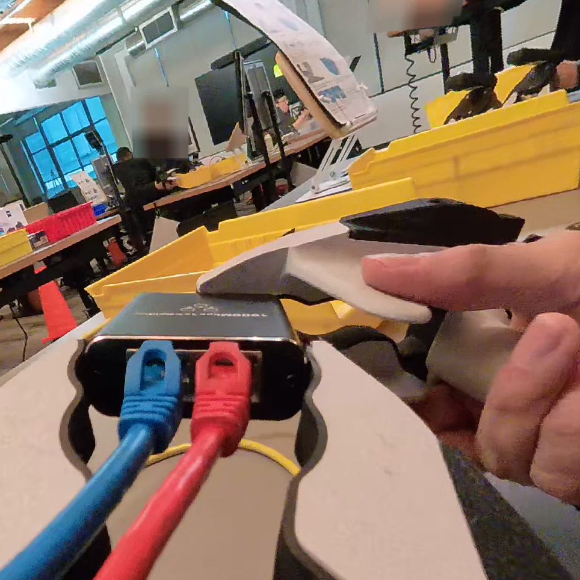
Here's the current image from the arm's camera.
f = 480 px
Of the pair the point at [469, 372] and the point at [122, 383], the one farther out is the point at [469, 372].
Of the point at [538, 124] and the point at [408, 240], the more remote from the camera is the point at [538, 124].
Relative to the camera, the point at [542, 260] sits at a depth of 6.4 in.
Looking through the camera, the point at [399, 484] is about 3.2 in away.
The point at [236, 157] is at a depth of 150.8 in.
From the point at [236, 157] to the point at [538, 124] it is 129.1 in.
